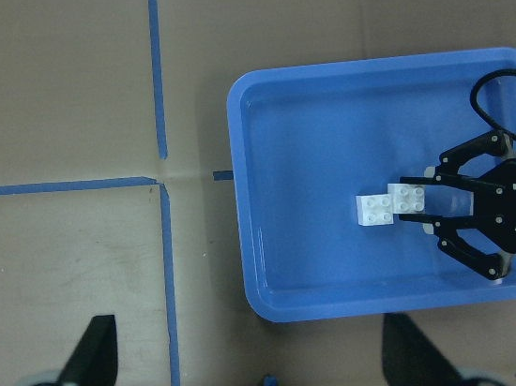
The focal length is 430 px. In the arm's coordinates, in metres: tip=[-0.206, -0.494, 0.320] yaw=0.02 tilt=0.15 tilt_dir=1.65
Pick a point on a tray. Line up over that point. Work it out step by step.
Tray: at (240, 217)
Spot straight below the gripper: (232, 226)
Offset right in the picture ≈ 0.008 m
Offset up in the picture ≈ 0.013 m
Picture right, in the arm's axes = (cos(yaw), sin(yaw)) = (cos(0.02), sin(0.02)) = (1.000, 0.020)
Picture up, in the arm's axes = (-sin(yaw), cos(yaw)) = (-0.020, 1.000)
Move = offset right · picture right + offset up · picture up = 0.008 · (1.000, 0.020) + 0.013 · (-0.020, 1.000) = (0.008, 0.013) m
Target = tip + move = (-0.206, -0.494) + (0.008, 0.013) = (-0.198, -0.481) m
Distance to move = √(0.008² + 0.013²) = 0.015 m
Already lined up (within 0.02 m)? 0.015 < 0.02, so yes
